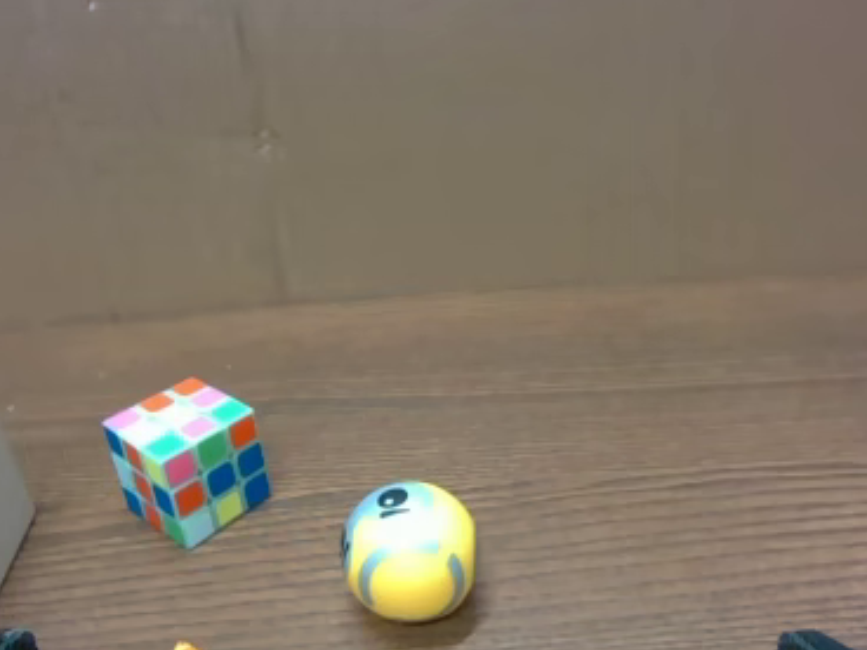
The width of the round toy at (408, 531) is 5.4 centimeters.
